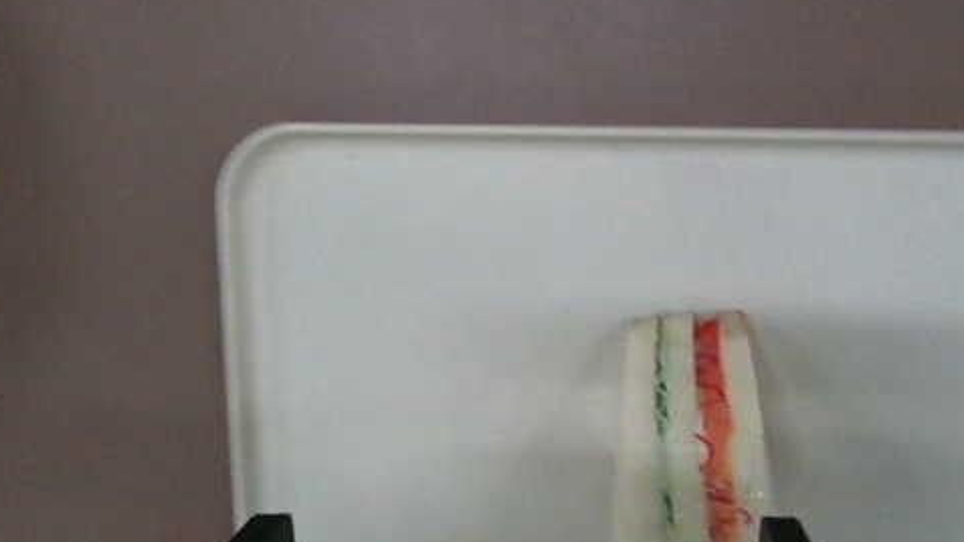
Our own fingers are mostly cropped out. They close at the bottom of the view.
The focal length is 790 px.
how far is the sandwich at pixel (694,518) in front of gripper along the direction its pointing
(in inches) 3.8in
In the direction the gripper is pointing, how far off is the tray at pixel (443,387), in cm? 17.0cm
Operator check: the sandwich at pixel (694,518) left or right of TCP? right
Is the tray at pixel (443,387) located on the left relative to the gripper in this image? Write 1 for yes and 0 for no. 1
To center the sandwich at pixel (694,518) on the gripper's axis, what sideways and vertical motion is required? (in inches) right 1.9in, then down 1.8in
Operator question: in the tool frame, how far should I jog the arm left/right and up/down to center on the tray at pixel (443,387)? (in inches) left 2.0in, then down 0.9in
